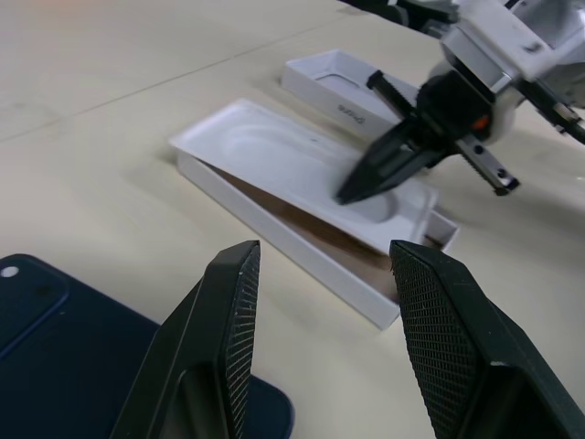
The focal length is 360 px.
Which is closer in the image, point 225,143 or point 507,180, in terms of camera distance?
point 507,180

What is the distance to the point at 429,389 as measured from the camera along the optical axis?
76mm

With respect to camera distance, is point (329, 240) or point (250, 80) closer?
point (329, 240)

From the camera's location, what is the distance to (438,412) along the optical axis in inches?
2.82

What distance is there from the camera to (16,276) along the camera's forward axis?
16.7 centimetres

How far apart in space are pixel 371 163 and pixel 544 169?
235 mm

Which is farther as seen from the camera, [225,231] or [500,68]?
[225,231]

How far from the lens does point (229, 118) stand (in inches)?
11.26

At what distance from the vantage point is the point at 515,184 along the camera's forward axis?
20.4cm

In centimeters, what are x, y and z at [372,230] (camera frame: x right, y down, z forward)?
(4.8, 0.6, 21.6)

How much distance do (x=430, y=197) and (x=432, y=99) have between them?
0.211 ft

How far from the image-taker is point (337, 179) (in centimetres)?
25.0

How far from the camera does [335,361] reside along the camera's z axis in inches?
6.91

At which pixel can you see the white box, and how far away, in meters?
[302, 252], 0.211 meters

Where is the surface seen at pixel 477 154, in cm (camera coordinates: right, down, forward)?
(11.0, -4.0, 21.3)

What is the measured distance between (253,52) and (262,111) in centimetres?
15.1

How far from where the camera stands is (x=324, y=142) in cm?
28.3

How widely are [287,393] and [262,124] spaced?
20.1 centimetres
